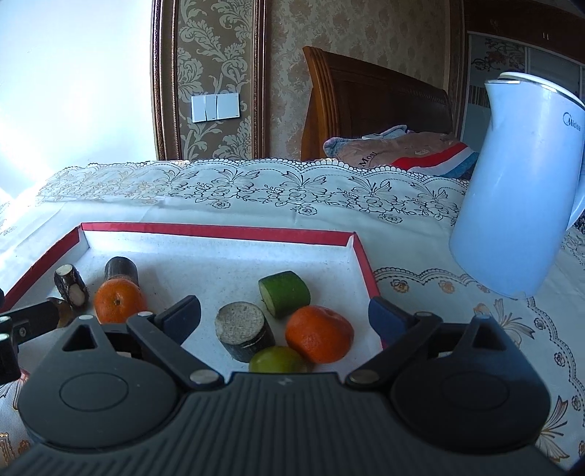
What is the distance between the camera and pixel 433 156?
1151 mm

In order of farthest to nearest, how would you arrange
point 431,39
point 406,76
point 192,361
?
point 431,39
point 406,76
point 192,361

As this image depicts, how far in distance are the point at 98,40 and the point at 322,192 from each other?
0.811 m

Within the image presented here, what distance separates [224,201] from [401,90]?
1527 millimetres

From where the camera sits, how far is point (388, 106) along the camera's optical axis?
4.344ft

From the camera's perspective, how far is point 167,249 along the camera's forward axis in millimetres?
268

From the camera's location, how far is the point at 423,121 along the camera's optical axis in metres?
1.636

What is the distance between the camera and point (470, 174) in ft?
4.261

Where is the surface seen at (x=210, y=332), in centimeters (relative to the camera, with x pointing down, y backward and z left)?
(7.5, -19.0, 5.5)

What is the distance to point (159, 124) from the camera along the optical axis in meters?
0.726

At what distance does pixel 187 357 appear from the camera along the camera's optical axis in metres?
0.064

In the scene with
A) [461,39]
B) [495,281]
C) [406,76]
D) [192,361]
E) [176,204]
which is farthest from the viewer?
[461,39]

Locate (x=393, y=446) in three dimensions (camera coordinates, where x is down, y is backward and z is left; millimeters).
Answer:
(38, -34, -19)

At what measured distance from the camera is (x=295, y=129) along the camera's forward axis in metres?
1.136

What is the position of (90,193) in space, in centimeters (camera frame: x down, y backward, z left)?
(-7.4, -42.6, 37.2)

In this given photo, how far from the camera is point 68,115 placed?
0.588 meters

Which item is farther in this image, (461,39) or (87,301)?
(461,39)

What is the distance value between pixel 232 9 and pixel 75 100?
592 mm

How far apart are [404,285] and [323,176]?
29.4 cm

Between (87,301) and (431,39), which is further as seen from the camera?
(431,39)

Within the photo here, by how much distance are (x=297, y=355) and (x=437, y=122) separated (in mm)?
2257

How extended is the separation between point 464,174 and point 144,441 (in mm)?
1651

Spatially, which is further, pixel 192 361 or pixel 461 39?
pixel 461 39
